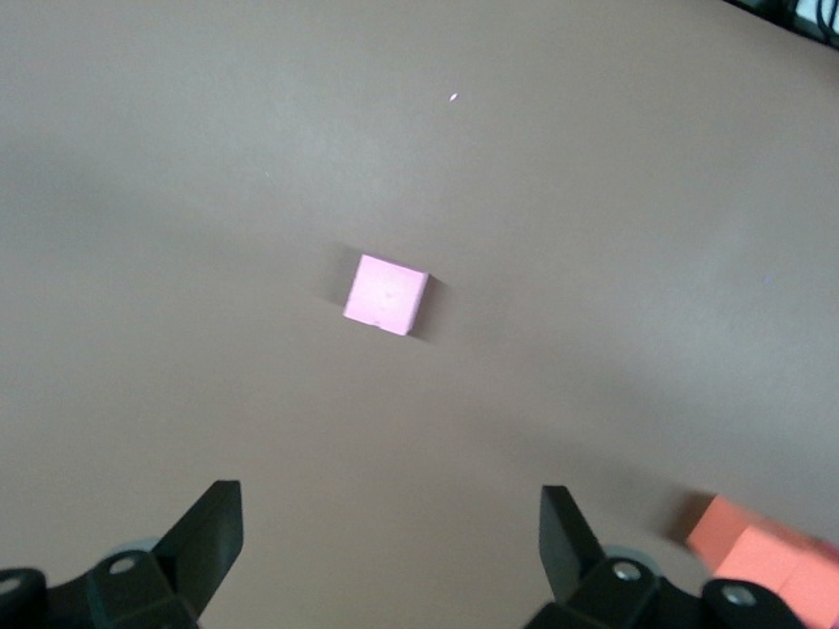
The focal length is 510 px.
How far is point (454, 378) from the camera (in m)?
0.542
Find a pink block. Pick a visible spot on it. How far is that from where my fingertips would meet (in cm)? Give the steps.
Where the fingertips would meet: at (391, 512), depth: about 16.4 cm
Pink block: at (386, 294), depth: about 47.7 cm
Forward = object depth - fingertip depth = 47.7 - 16.4 = 31.3 cm
Right of the fingertips: about -2.5 cm
Down from the fingertips: about -8.7 cm
Straight-line distance = sqrt(forward^2 + right^2 + down^2) = sqrt(31.3^2 + (-2.5)^2 + (-8.7)^2) = 32.6 cm
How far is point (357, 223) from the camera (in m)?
0.529
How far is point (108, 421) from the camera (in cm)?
58.2
